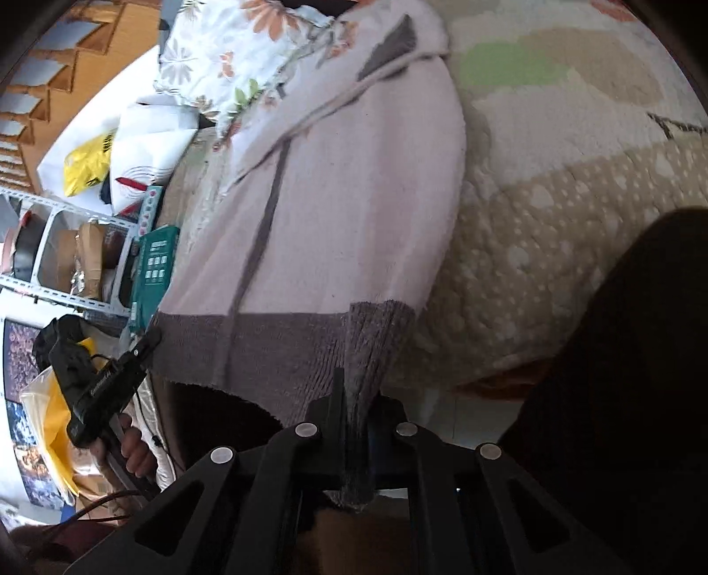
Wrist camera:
### Let me know the depth of the point at (x=364, y=244). Use cm. Leave out the unit.
15.2

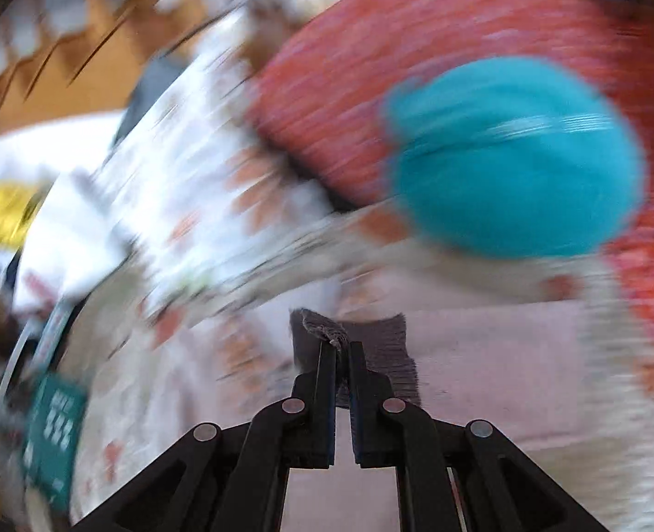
### Let me know the depth of the point at (x=296, y=150). Use cm. Leave out the unit.
45.3

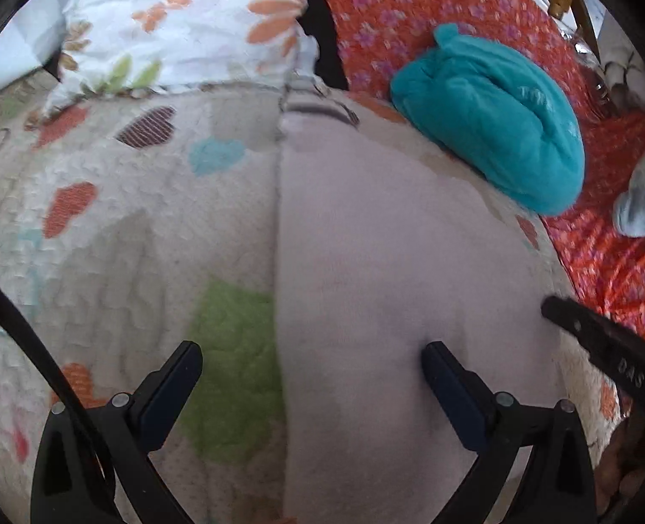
### Let me know the depth of the point at (x=361, y=465). Use cm. Leave out the unit.
8.1

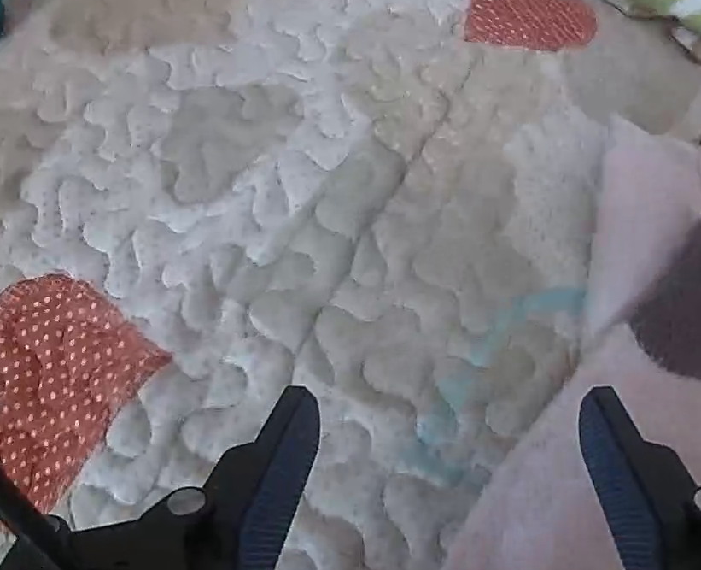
### Let me know the depth of the point at (x=432, y=360). Use cm. Leave out the unit.
18.3

